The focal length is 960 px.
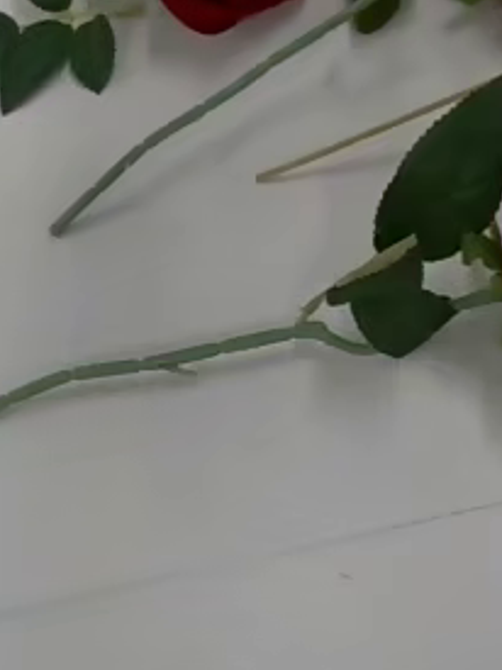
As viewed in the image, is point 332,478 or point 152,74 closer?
point 332,478

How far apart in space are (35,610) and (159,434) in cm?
8.0

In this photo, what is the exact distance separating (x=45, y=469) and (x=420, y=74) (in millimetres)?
236

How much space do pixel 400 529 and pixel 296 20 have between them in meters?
0.251

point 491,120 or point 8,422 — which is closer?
point 491,120

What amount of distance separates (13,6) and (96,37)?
6.8cm

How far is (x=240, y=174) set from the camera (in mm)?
429

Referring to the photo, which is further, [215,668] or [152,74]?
[152,74]

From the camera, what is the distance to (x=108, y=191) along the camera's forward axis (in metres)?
0.450

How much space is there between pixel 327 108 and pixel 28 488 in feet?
0.686

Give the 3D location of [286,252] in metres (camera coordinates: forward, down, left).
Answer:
(0.406, -0.036, -0.015)

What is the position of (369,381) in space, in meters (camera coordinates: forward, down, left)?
(0.371, 0.017, -0.046)

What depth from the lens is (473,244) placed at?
12.98 inches

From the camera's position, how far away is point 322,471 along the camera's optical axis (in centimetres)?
36.3

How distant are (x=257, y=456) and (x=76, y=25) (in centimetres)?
26.5

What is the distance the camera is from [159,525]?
375 millimetres

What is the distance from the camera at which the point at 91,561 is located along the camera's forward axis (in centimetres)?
37.7

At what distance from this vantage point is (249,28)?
0.463m

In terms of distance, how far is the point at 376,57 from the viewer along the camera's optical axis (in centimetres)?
43.3

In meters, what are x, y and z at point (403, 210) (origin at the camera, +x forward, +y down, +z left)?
(0.318, -0.042, -0.051)

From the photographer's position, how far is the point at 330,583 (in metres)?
0.346
